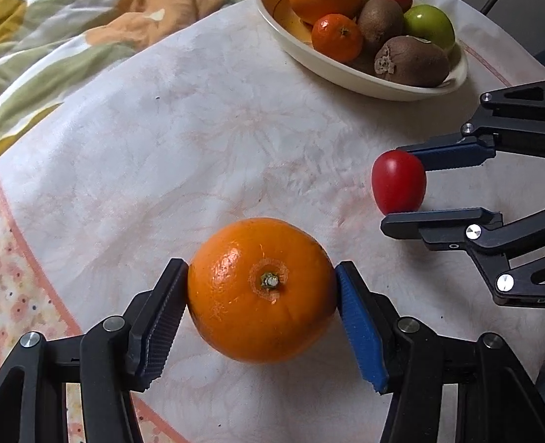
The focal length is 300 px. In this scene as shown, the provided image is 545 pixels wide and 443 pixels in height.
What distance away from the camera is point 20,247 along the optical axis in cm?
13.4

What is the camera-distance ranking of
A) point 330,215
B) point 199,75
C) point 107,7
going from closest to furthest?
point 330,215 → point 199,75 → point 107,7

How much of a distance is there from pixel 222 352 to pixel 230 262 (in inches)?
1.39

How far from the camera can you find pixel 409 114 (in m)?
0.209

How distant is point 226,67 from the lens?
0.647 feet

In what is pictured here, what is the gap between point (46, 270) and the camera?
0.134m

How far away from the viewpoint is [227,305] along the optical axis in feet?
0.310

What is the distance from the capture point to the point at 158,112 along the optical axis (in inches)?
6.98

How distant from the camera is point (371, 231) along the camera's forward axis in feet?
0.559

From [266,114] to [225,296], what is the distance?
13.1 centimetres

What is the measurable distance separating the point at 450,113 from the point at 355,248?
16.2 cm

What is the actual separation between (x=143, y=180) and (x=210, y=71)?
3.70 inches

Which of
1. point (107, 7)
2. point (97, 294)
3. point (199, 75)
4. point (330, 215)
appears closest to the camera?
point (97, 294)

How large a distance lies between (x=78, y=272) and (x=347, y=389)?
154 millimetres

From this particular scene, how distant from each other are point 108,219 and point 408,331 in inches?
5.98

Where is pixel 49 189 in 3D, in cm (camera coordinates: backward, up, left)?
(-14.9, 1.6, 13.6)

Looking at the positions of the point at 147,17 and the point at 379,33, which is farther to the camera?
the point at 147,17

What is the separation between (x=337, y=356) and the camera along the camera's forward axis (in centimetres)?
14.5

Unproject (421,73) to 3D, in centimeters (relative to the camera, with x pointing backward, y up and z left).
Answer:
(-16.9, 9.7, -10.2)

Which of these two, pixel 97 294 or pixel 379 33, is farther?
pixel 379 33

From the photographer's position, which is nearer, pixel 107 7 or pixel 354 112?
pixel 354 112

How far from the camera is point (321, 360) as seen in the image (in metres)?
0.143

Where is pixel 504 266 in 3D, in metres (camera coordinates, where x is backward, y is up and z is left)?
(-0.096, -0.021, -0.094)
